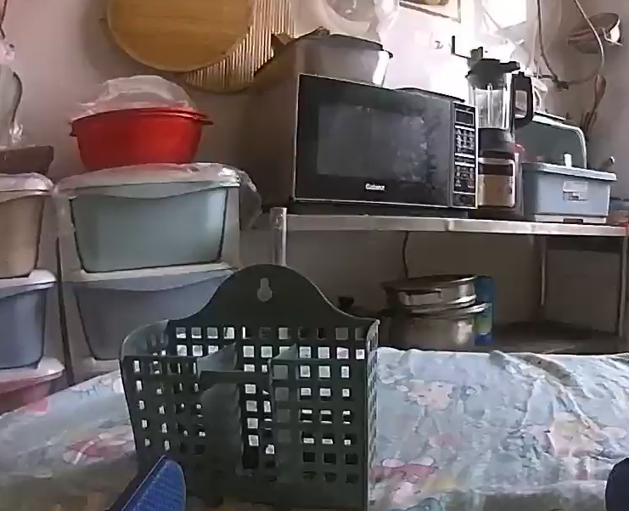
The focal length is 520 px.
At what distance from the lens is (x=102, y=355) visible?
0.89 meters

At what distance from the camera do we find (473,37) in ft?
5.30

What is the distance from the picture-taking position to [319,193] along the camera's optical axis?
3.312 feet

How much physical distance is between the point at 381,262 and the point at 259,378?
46.64 inches

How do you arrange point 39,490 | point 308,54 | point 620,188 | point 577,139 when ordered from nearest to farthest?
point 39,490, point 308,54, point 577,139, point 620,188

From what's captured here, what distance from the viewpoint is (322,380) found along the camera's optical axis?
0.31 metres

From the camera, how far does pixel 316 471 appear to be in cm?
31.4

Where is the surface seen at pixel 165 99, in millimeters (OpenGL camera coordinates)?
(-311, 321, -1010)

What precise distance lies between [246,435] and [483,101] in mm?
1188

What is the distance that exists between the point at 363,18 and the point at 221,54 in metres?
0.43

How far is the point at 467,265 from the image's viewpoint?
1622 millimetres

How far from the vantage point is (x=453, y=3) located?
62.20 inches

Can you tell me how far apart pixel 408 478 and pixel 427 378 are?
0.27 metres

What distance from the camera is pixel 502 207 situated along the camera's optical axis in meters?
1.21

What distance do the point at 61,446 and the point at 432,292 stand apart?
88.0cm

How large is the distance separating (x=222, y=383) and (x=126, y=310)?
622 mm

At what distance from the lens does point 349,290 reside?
142.3cm

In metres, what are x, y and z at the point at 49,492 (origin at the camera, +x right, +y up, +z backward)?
(-0.208, -0.168, -0.329)

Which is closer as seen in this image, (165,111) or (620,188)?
(165,111)

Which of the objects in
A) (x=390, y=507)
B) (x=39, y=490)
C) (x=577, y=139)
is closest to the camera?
(x=390, y=507)

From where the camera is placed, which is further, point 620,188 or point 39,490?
point 620,188

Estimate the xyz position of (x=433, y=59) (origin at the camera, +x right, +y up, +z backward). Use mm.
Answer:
(355, 628, -1546)
